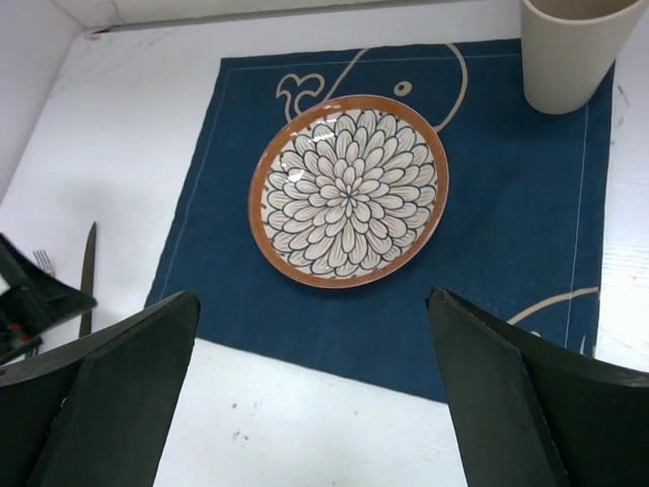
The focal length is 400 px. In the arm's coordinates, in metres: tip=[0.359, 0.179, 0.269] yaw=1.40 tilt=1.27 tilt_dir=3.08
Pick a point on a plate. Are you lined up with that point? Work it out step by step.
Plate: at (350, 183)
Spot straight below the gripper: (414, 358)
Error right in the picture ≈ -0.047 m
Error up in the picture ≈ 0.181 m
Picture right, in the arm's axes = (cos(yaw), sin(yaw)) = (cos(1.40), sin(1.40)) = (0.170, 0.985)
Picture up, in the arm's axes = (-sin(yaw), cos(yaw)) = (-0.985, 0.170)
Move = error right × picture right + error up × picture up = -0.047 × (0.170, 0.985) + 0.181 × (-0.985, 0.170) = (-0.186, -0.016) m
New position = tip + move = (0.359, 0.179) + (-0.186, -0.016) = (0.173, 0.163) m
Distance to move = √((-0.186)² + (-0.016)²) = 0.187 m
Lined up (within 0.02 m)? 0.187 ≥ 0.02, so no
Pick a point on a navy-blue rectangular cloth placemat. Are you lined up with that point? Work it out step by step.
Navy-blue rectangular cloth placemat: at (514, 246)
Spot straight below the gripper: (414, 358)
Error right in the picture ≈ 0.098 m
Error up in the picture ≈ 0.092 m
Picture right, in the arm's axes = (cos(yaw), sin(yaw)) = (cos(1.40), sin(1.40)) = (0.170, 0.985)
Picture up, in the arm's axes = (-sin(yaw), cos(yaw)) = (-0.985, 0.170)
Move = error right × picture right + error up × picture up = 0.098 × (0.170, 0.985) + 0.092 × (-0.985, 0.170) = (-0.074, 0.112) m
New position = tip + move = (0.359, 0.179) + (-0.074, 0.112) = (0.285, 0.291) m
Distance to move = √((-0.074)² + 0.112²) = 0.134 m
Lined up (within 0.02 m)? 0.134 ≥ 0.02, so no
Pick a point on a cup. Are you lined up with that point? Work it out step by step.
Cup: at (573, 40)
Spot straight below the gripper: (414, 358)
Error right in the picture ≈ 0.148 m
Error up in the picture ≈ 0.198 m
Picture right, in the arm's axes = (cos(yaw), sin(yaw)) = (cos(1.40), sin(1.40)) = (0.170, 0.985)
Picture up, in the arm's axes = (-sin(yaw), cos(yaw)) = (-0.985, 0.170)
Move = error right × picture right + error up × picture up = 0.148 × (0.170, 0.985) + 0.198 × (-0.985, 0.170) = (-0.170, 0.179) m
New position = tip + move = (0.359, 0.179) + (-0.170, 0.179) = (0.189, 0.358) m
Distance to move = √((-0.170)² + 0.179²) = 0.247 m
Lined up (within 0.02 m)? 0.247 ≥ 0.02, so no
